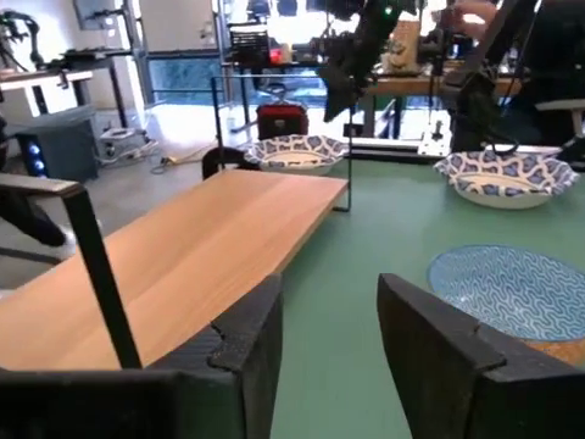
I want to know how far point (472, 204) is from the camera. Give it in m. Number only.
0.562
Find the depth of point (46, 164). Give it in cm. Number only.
288.7
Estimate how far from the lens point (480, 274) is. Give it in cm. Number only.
34.0
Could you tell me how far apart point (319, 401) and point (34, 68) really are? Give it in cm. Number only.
379.2
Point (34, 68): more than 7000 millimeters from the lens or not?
no
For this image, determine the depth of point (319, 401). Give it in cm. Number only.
28.0
